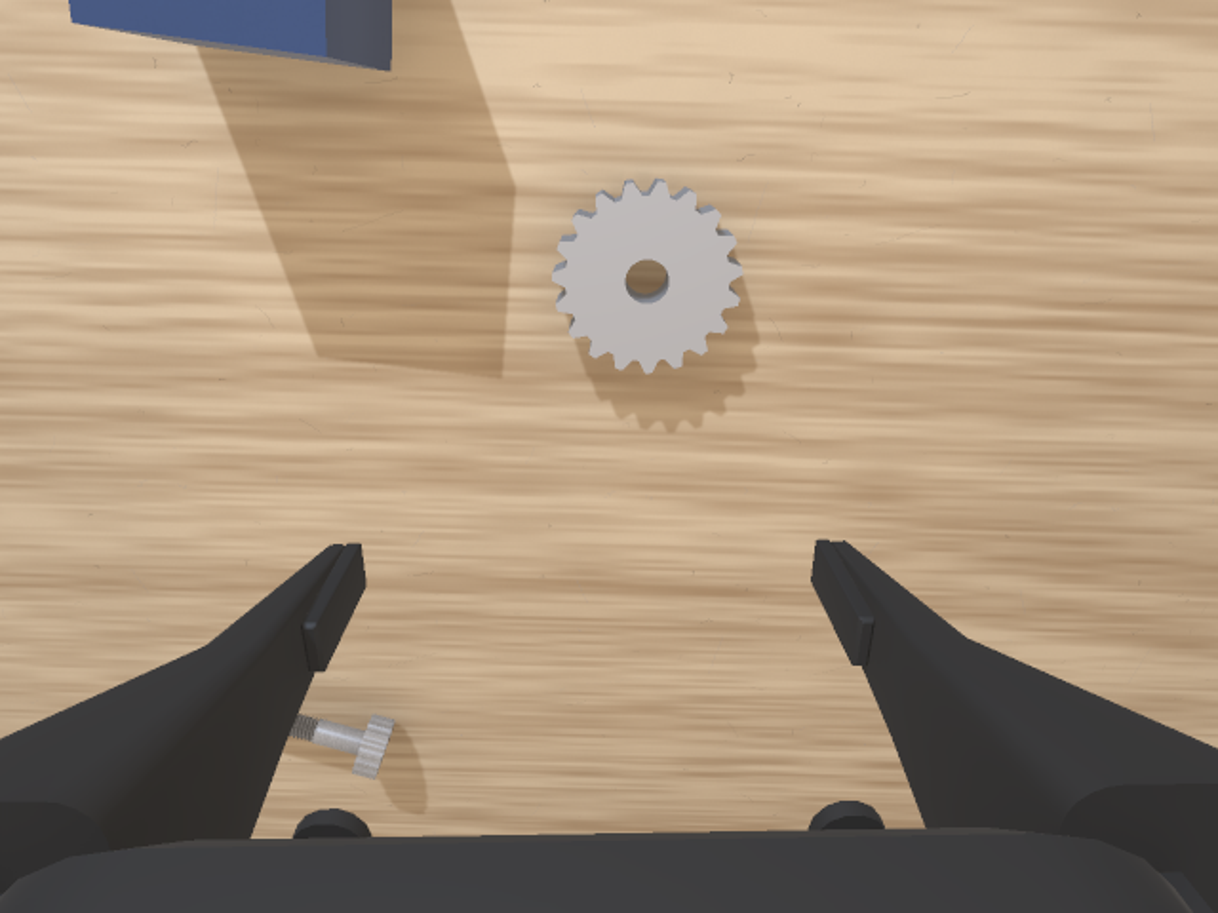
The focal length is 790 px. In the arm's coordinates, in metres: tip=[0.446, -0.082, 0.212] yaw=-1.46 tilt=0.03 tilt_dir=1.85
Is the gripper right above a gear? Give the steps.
Gear: pixel (661, 309)
Spot straight below the gripper: (602, 329)
Offset right in the picture ≈ 0.019 m
Offset up in the picture ≈ 0.006 m
Picture right, in the arm's axes = (cos(yaw), sin(yaw)) = (cos(-1.46), sin(-1.46)) = (0.111, -0.994)
Picture up, in the arm's axes = (-sin(yaw), cos(yaw)) = (0.994, 0.111)
Move = offset right × picture right + offset up × picture up = 0.019 × (0.111, -0.994) + 0.006 × (0.994, 0.111) = (0.008, -0.018) m
New position = tip + move = (0.446, -0.082) + (0.008, -0.018) = (0.454, -0.100) m
Distance to move = √(0.008² + (-0.018)²) = 0.01970 m
Lined up (within 0.02 m)? 0.01970 < 0.02, so yes
